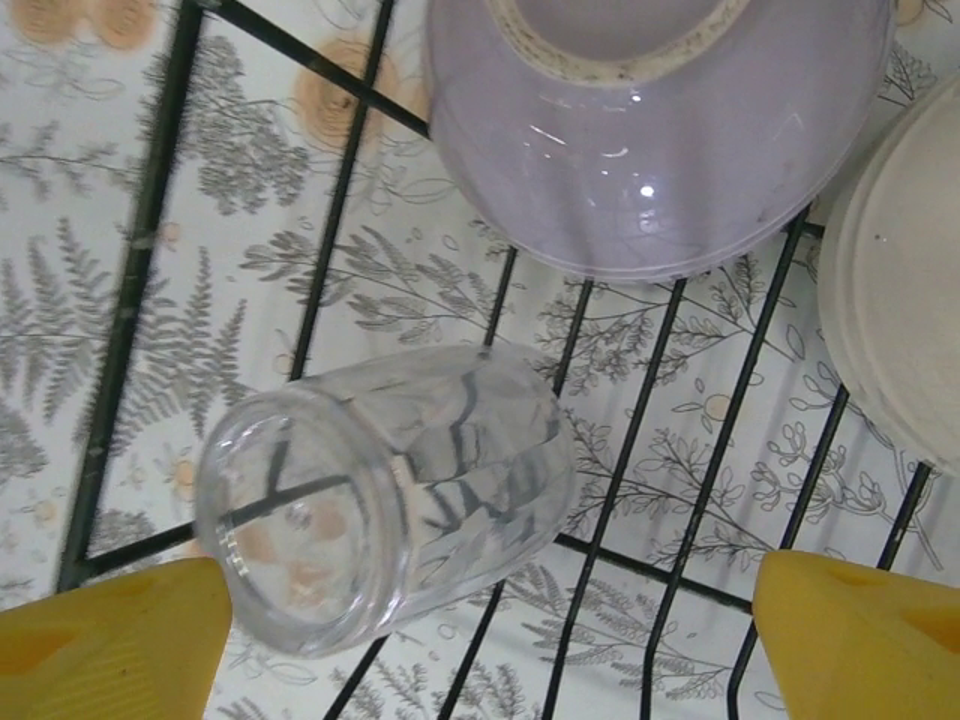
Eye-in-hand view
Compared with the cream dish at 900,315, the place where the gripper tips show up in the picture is lower.
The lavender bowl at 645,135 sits 11 centimeters from the camera.
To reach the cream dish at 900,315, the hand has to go right.
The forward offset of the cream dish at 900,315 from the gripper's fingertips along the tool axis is 5 centimeters.
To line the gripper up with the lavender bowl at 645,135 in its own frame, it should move 3 centimeters to the right and 6 centimeters up.
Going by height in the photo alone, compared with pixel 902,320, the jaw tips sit lower.
